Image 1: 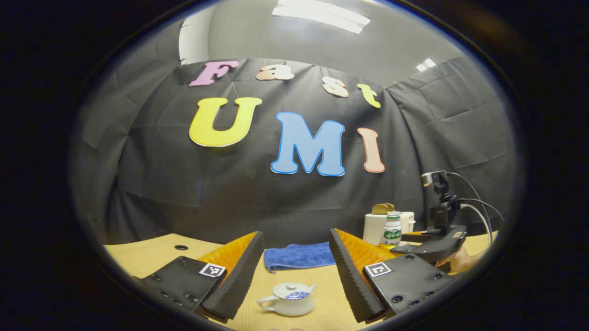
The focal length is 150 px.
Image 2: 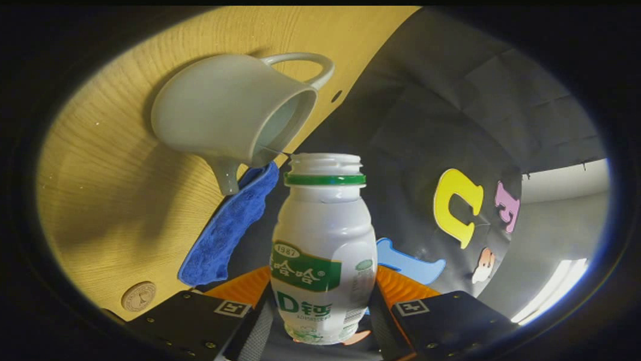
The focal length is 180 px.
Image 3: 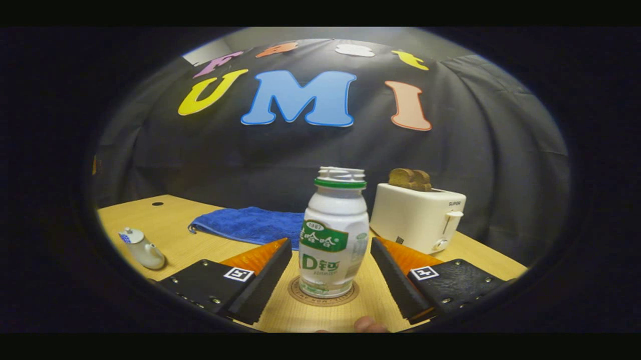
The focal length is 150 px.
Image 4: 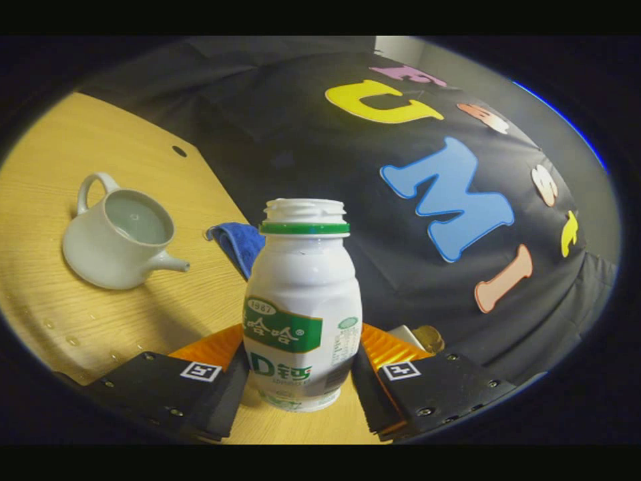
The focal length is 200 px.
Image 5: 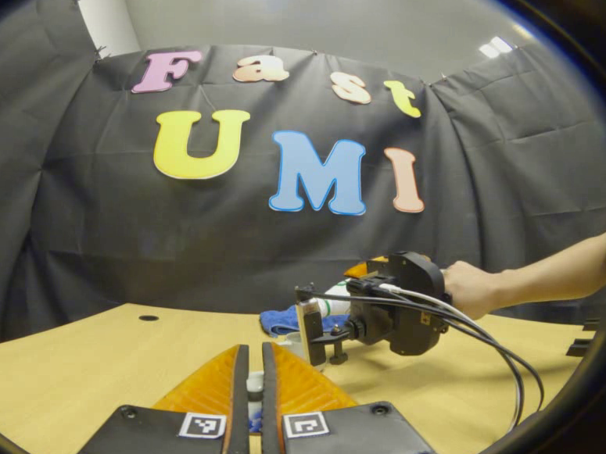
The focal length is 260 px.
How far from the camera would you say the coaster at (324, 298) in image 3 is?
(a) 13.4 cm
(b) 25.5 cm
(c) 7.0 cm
a

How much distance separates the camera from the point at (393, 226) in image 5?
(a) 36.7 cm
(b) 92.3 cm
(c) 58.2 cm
b

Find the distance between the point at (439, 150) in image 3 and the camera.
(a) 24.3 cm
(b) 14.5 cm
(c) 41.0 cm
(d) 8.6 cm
c

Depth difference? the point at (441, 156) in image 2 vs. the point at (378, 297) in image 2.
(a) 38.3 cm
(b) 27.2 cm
a

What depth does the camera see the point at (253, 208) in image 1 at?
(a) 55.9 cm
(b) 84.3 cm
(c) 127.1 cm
a

